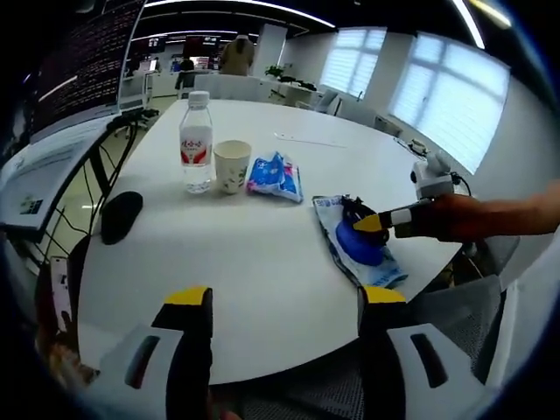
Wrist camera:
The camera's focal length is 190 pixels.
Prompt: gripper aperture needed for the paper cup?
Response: 5.3 centimetres

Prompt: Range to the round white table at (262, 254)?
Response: 25.2 centimetres

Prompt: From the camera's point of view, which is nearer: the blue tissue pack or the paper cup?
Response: the paper cup

